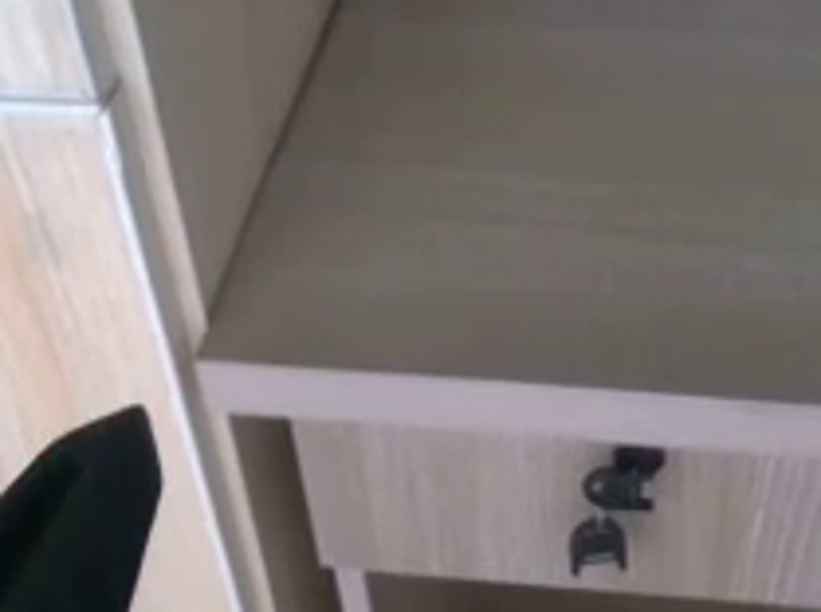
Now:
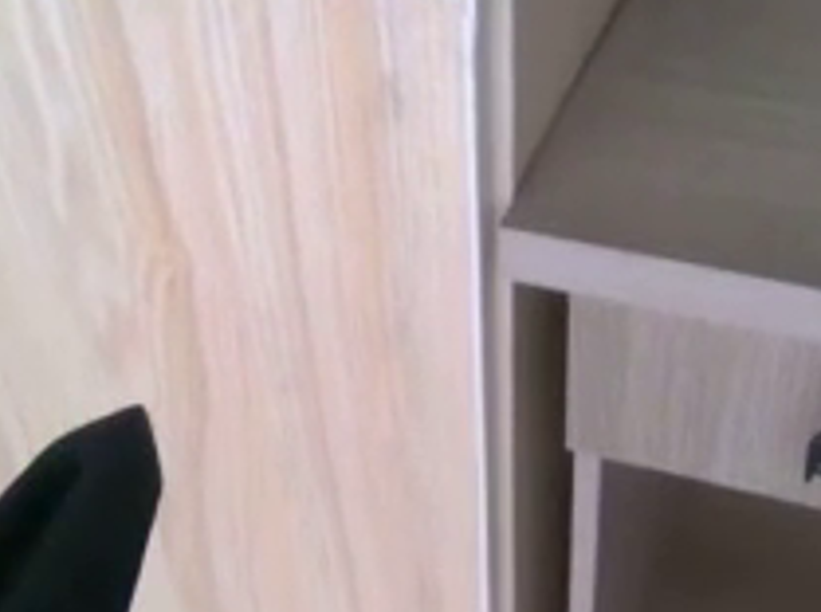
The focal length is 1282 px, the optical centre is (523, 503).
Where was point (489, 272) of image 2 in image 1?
[195, 406]
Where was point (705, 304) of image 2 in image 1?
[433, 413]
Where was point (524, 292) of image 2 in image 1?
[241, 423]
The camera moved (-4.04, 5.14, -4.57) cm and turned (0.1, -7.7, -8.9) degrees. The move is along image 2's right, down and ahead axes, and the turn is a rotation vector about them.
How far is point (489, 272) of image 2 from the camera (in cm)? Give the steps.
Match in image 1: (195, 406)
Lens distortion: small
With the camera's turn undone = (195, 406) rotated by (-0.1, 7.7, 8.9) degrees = (391, 375)
Disparity in y = 375 - 272 = 103 px
Pixels from centre = 375 - 503 = -128 px
Depth = (focal length × move down - pixels from centre × move ahead) / disparity = (1282 × 5.14 - (-128) × (-4.57)) / 103 = (6589.48 - 584.96) / 103 = 6004.52 / 103 = 58.3 cm
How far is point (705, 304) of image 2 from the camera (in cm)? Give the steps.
Match in image 1: (433, 413)
Lens distortion: small
With the camera's turn undone = (433, 413) rotated by (-0.1, 7.7, 8.9) degrees = (620, 416)
Disparity in y = 416 - 304 = 112 px
Pixels from centre = 416 - 503 = -87 px
Depth = (focal length × move down - pixels from centre × move ahead) / disparity = (1282 × 5.14 - (-87) × (-4.57)) / 112 = (6589.48 - 397.59) / 112 = 6191.89 / 112 = 55.3 cm
